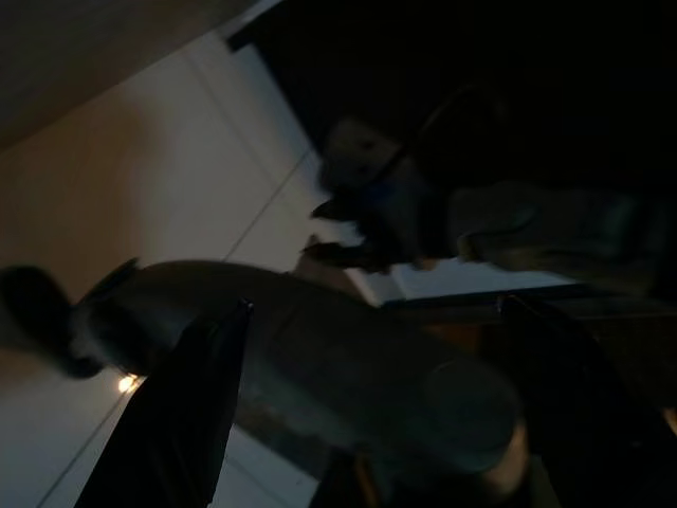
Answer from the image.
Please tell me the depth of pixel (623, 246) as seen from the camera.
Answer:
0.275 meters or so.
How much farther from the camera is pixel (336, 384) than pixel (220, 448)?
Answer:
By about 0.172 meters.
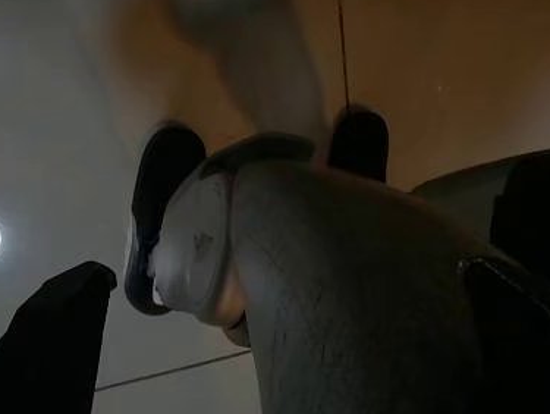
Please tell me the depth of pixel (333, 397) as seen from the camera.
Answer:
0.126 meters or so.
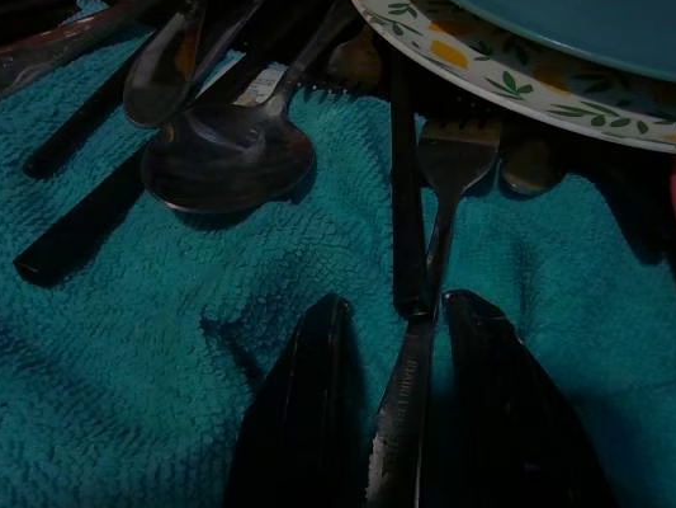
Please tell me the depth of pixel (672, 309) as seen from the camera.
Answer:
0.122 meters or so.
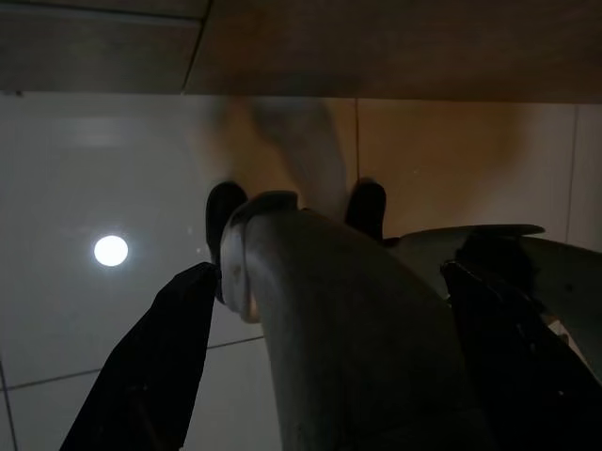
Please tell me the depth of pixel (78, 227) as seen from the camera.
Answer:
0.541 meters or so.
